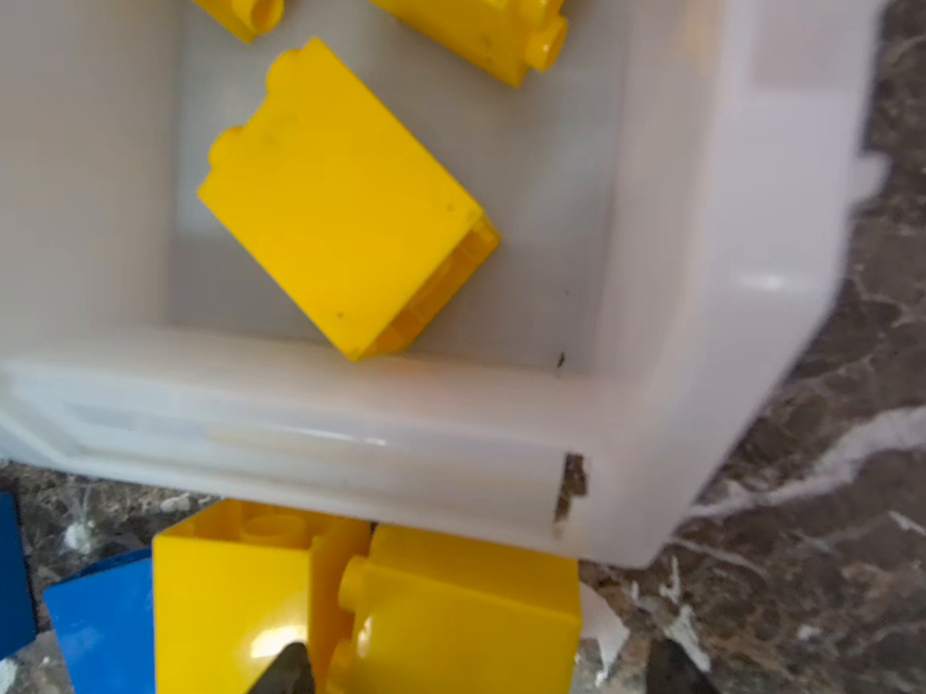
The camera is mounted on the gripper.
(1) Wedging a spacer between the stray blue brick seen at (102, 605) and the small yellow brick seen at (451, 673), should it be placed just left or right of the stray blue brick seen at (102, 605) in the image?
[A] left
[B] right
Solution: B
(2) If the small yellow brick seen at (451, 673) were pushed straight away from the stray blue brick seen at (102, 605), which way would it move from the camera's view, right or left?
[A] left
[B] right
Solution: B
